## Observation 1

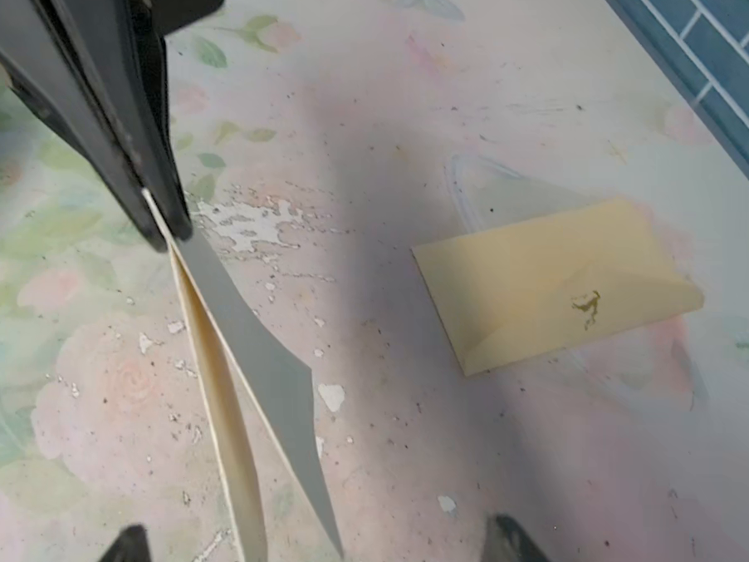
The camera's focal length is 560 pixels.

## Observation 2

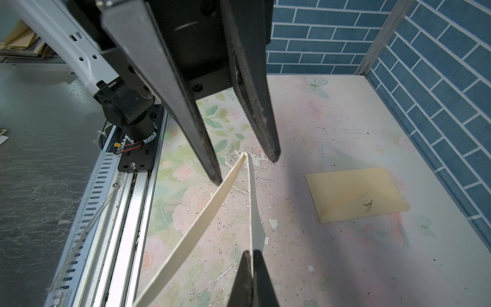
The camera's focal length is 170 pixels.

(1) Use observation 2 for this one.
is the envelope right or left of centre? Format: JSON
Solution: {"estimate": "right"}
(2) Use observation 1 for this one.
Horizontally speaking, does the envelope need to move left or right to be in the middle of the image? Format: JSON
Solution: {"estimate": "left"}
